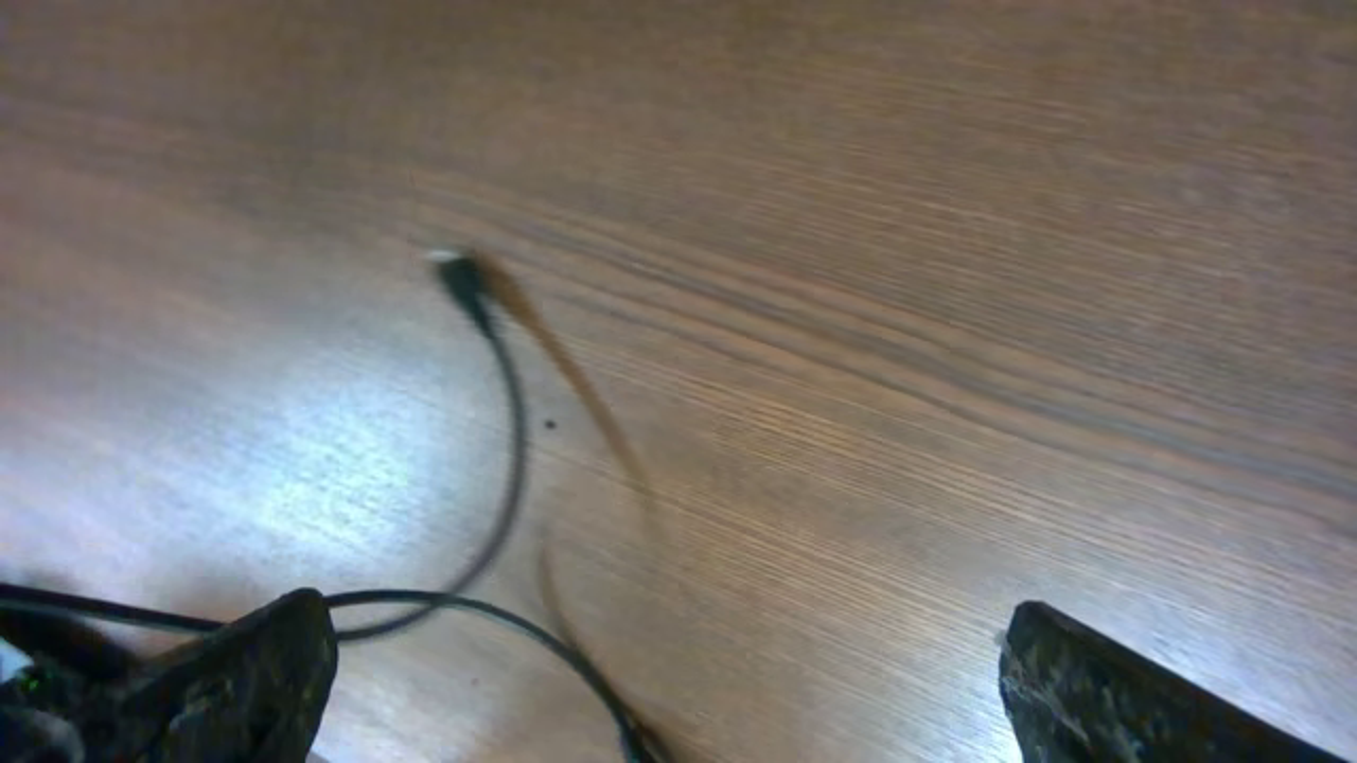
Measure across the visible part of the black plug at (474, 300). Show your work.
True size ~ 4.4 cm
Edge pixels: (448, 249), (491, 334)
Size in the image = sqrt((491 - 448)**2 + (334 - 249)**2) = 95 px
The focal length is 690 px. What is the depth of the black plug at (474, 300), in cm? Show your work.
Distance = focal length * true size / size in the image = 690 * 4.4 / 95 = 32.0 cm
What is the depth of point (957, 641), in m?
0.256
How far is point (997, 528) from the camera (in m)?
0.246
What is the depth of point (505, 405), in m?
0.315
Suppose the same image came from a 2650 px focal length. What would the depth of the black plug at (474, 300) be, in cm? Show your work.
Distance = focal length * true size / size in the image = 2650 * 4.4 / 95 = 122.7 cm
